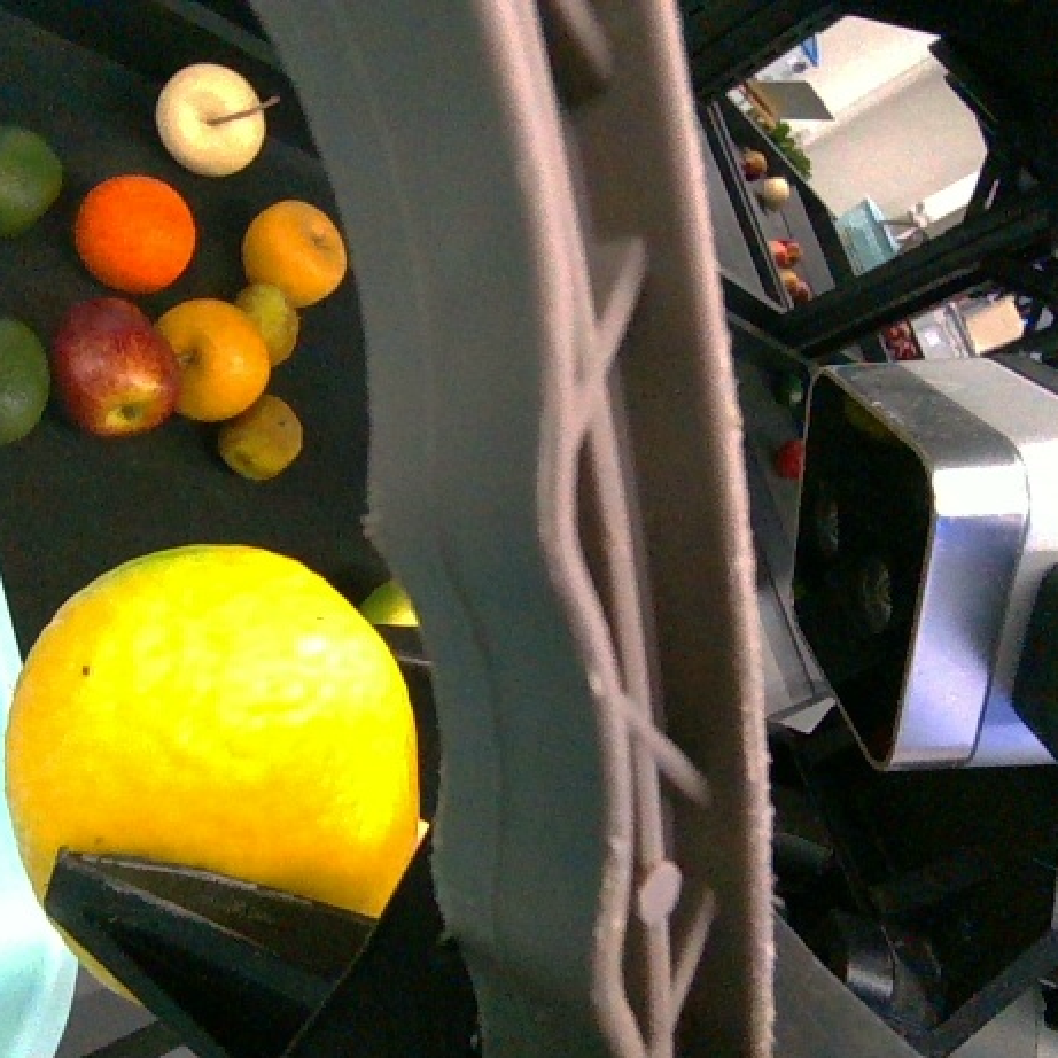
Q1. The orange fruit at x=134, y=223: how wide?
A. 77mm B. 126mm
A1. A.

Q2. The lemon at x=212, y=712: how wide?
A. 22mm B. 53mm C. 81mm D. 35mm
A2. B.

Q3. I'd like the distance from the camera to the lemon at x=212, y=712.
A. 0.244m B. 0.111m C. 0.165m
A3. B.

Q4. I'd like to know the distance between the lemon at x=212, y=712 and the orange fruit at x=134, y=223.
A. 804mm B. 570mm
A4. B.

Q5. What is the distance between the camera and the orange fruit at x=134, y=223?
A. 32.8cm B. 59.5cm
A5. B.

